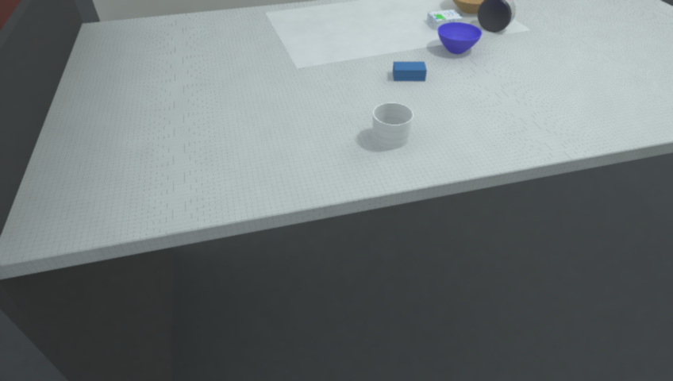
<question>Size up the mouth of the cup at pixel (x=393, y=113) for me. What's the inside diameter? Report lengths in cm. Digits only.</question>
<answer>6.6</answer>
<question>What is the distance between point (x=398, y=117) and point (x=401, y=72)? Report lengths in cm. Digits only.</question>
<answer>17.0</answer>
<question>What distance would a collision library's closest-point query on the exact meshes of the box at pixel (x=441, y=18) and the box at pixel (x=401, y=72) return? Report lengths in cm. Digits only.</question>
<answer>22.2</answer>
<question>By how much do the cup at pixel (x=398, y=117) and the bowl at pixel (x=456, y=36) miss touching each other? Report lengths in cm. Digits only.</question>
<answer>30.0</answer>
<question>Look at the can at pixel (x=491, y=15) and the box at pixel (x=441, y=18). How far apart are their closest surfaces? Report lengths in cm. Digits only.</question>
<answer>3.5</answer>
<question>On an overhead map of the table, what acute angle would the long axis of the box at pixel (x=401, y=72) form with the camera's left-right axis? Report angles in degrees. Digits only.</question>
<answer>1</answer>
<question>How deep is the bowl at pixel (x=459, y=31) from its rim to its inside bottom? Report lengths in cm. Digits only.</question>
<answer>4.1</answer>
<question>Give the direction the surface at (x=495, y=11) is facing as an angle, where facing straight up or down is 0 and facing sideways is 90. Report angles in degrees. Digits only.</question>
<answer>90</answer>
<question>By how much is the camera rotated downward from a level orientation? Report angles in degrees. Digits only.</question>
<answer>43</answer>
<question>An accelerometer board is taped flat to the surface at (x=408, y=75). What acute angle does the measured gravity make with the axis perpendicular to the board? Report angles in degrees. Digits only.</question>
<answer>90</answer>
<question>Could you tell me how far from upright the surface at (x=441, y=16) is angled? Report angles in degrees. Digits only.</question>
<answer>88</answer>
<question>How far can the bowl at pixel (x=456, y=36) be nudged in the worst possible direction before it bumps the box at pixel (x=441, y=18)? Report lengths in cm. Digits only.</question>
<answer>6.8</answer>
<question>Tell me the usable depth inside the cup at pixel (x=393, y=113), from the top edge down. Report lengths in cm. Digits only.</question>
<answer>4.8</answer>
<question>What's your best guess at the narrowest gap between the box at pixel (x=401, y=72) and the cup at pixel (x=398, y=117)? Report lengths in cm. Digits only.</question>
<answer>16.5</answer>
